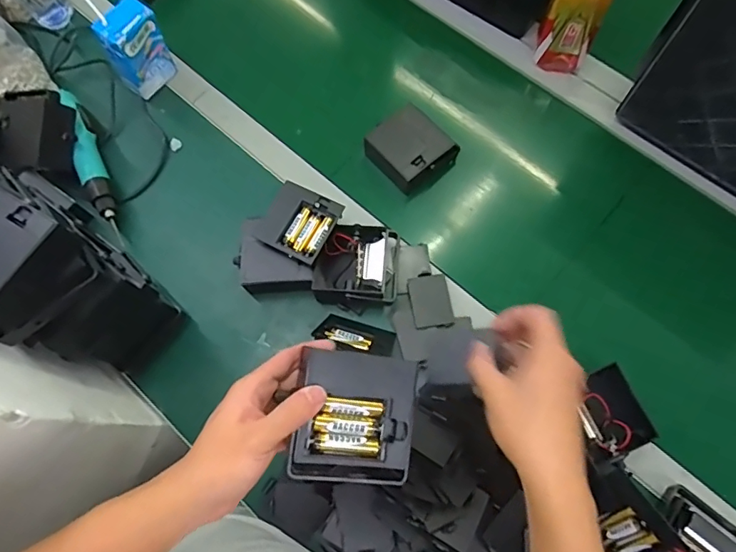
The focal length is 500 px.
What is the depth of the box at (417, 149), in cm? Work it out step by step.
Edges: (382, 121), (439, 178)
Real span: about 10.3 cm
Span in the image = sqrt((439 - 382)^2 + (178 - 121)^2) = 81 px
Depth = focal length * real span / span in the image = 500 * 10.3 / 81 = 63.6 cm
